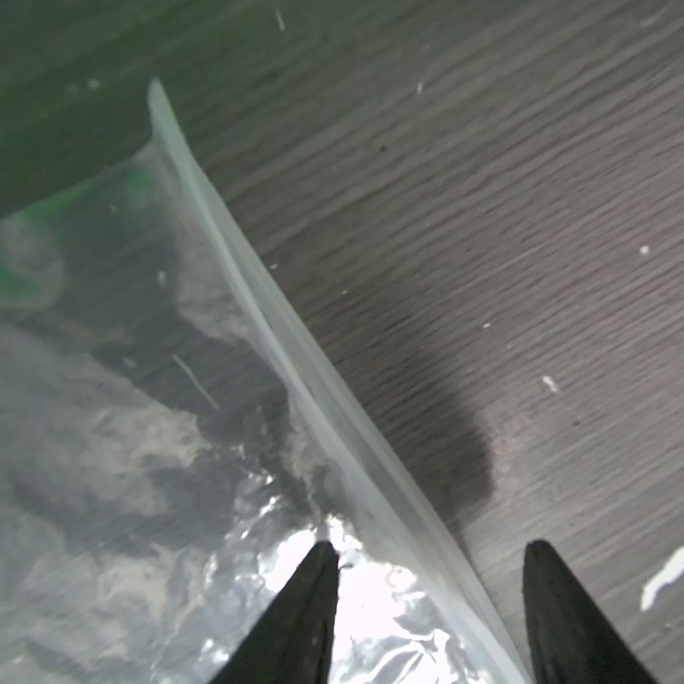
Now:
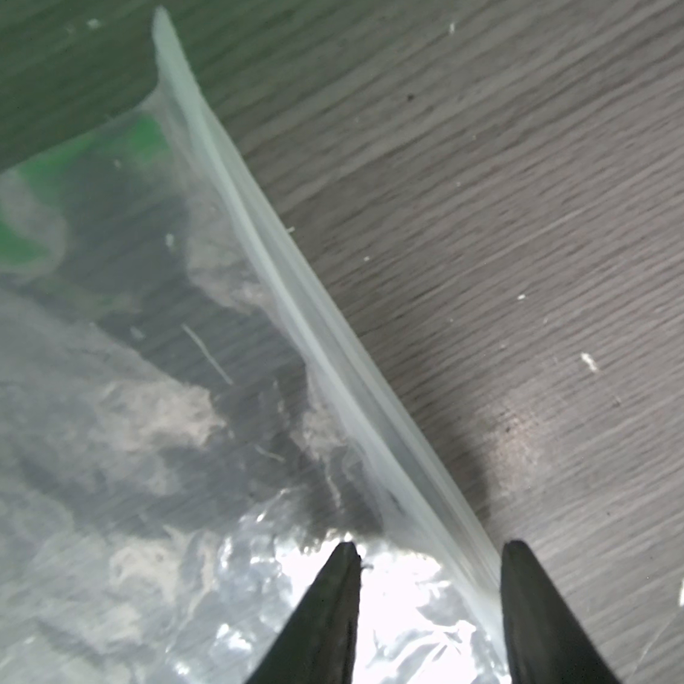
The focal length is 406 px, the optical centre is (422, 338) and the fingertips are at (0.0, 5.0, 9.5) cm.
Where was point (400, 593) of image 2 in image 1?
[378, 604]
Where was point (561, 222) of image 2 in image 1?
[520, 258]
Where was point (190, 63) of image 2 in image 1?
[179, 123]
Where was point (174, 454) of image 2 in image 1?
[162, 476]
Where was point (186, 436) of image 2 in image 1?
[174, 458]
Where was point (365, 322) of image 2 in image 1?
[343, 350]
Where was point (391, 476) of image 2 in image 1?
[367, 493]
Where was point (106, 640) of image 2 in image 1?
[93, 658]
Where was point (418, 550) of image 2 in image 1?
[394, 563]
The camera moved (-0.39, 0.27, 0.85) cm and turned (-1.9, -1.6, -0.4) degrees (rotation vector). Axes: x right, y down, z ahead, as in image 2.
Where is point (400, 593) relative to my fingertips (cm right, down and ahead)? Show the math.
Match in image 1: (378, 604)
Lens distortion: small
Without the rotation = (378, 604) rotated by (1.9, 1.6, 0.4) degrees = (388, 584)
Parallax in x = 388 - 400 = -12 px
Pixels from centre = 388 - 422 = -34 px
Depth = (focal length * move right - pixels from centre * move ahead) / parallax = (406 * (-0.39) - (-34) * 0.85) / (-12) = (-158.34 - (-28.9)) / (-12) = -129.44 / (-12) = 10.8 cm
Right of the camera ≈ -0.6 cm
Down from the camera ≈ 6.4 cm
From the fingertips = (right, down, depth) - fingertips = (-0.6, 6.4, 10.8) - (0.0, 5.0, 9.5) = (-0.6, 1.4, 1.3) cm
Would closing now pinch that exact spot? maybe
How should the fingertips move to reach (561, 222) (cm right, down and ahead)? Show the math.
Match in image 1: (520, 258)
Lens distortion: small
Without the rotation = (520, 258) rotated by (1.9, 1.6, 0.4) degrees = (533, 244)
Parallax in x = 533 - 561 = -28 px
Pixels from centre = 533 - 422 = 111 px
Depth = (focal length * move right - pixels from centre * move ahead) / parallax = (406 * (-0.39) - 111 * 0.85) / (-28) = (-158.34 - 94.35) / (-28) = -252.69 / (-28) = 9.0 cm
Right of the camera ≈ 3.1 cm
Down from the camera ≈ -2.4 cm
From the fingertips = (right, down, depth) - fingertips = (3.1, -2.4, 9.0) - (0.0, 5.0, 9.5) = (3.1, -7.4, -0.5) cm
Would closing now pinch that exact spot? no
